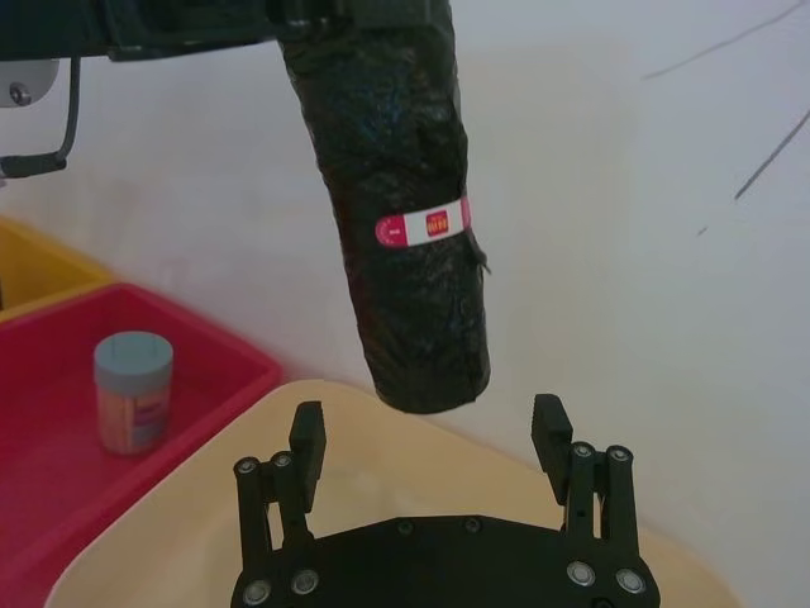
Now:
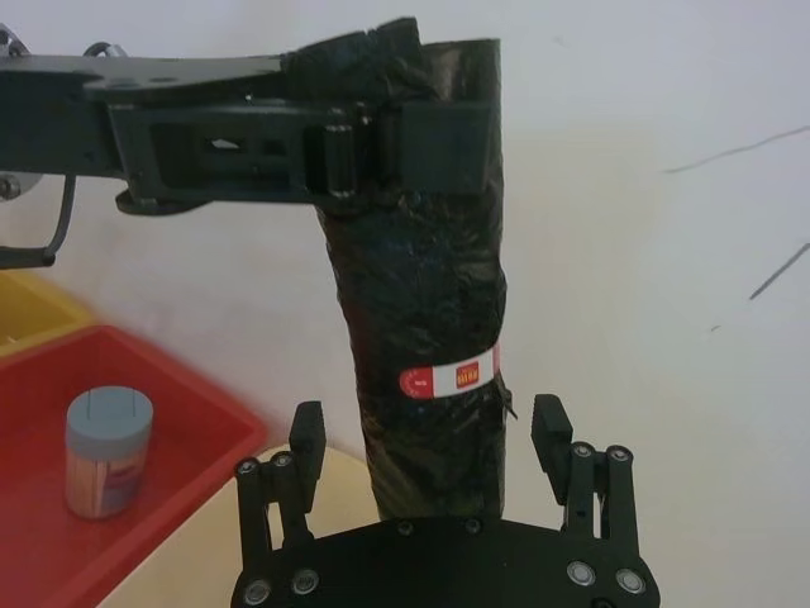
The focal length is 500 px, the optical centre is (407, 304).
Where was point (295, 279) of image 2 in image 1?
[298, 221]
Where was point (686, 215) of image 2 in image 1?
[667, 121]
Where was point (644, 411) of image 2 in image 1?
[638, 320]
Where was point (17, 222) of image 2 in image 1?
[35, 192]
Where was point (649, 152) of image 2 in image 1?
[628, 61]
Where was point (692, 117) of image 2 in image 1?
[668, 20]
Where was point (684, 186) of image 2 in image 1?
[663, 92]
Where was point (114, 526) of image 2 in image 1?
[145, 459]
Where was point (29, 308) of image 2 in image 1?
[53, 271]
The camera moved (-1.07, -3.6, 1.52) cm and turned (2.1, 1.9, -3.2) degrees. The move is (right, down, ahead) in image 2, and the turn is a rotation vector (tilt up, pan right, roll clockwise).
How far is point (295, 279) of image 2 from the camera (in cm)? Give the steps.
Same point in image 1: (298, 221)
Lens distortion: small
Without the rotation = (298, 221) rotated by (-2.1, -1.9, 3.2) degrees = (285, 233)
Parallax in y = 233 - 279 = -46 px
Pixels from centre = 233 - 304 = -71 px
Depth = (focal length × move down - pixels from centre × move ahead) / parallax = (500 × (-3.6) - (-71) × 1.52) / (-46) = (-1800 - (-107.92)) / (-46) = -1692.08 / (-46) = 36.8 cm
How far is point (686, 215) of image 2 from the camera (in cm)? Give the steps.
Same point in image 1: (667, 121)
Lens distortion: small
Without the rotation = (667, 121) rotated by (-2.1, -1.9, 3.2) degrees = (652, 158)
Parallax in y = 158 - 215 = -57 px
Pixels from centre = 158 - 304 = -146 px
Depth = (focal length × move down - pixels from centre × move ahead) / parallax = (500 × (-3.6) - (-146) × 1.52) / (-57) = (-1800 - (-221.92)) / (-57) = -1578.08 / (-57) = 27.7 cm
